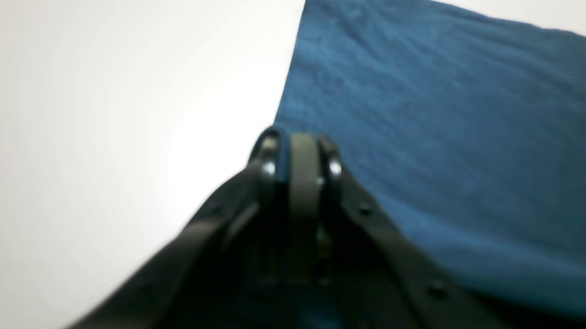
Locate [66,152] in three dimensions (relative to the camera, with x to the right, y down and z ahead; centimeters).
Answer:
(-13.0, -0.7, 19.8)

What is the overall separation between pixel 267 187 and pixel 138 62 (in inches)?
7.27

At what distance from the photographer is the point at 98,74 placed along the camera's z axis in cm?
22.5

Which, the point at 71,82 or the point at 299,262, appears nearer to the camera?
the point at 299,262

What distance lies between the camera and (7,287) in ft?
0.530

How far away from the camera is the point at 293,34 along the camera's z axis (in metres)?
0.266

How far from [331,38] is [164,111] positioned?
137 mm

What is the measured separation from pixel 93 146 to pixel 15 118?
1.97 inches

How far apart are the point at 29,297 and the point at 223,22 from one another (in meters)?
0.210

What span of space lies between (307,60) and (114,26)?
137mm

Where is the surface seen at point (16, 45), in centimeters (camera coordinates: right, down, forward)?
(-18.1, -7.8, 22.8)

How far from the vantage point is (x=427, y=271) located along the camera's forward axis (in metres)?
0.066

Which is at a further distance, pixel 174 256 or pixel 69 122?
pixel 69 122

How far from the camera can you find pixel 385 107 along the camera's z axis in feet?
0.809

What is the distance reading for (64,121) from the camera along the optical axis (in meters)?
0.206

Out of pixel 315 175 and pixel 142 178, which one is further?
pixel 142 178

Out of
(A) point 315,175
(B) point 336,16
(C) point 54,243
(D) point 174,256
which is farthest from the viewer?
(B) point 336,16

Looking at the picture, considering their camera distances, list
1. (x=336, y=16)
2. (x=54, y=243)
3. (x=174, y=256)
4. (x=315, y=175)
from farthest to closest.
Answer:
1. (x=336, y=16)
2. (x=54, y=243)
3. (x=315, y=175)
4. (x=174, y=256)

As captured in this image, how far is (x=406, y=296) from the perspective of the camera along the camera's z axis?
60 millimetres

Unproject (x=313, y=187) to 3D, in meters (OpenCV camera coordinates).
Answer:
(0.005, 0.006, 0.095)

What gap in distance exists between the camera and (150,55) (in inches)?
9.35

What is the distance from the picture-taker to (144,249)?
0.179 m

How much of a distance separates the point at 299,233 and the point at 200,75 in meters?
0.172
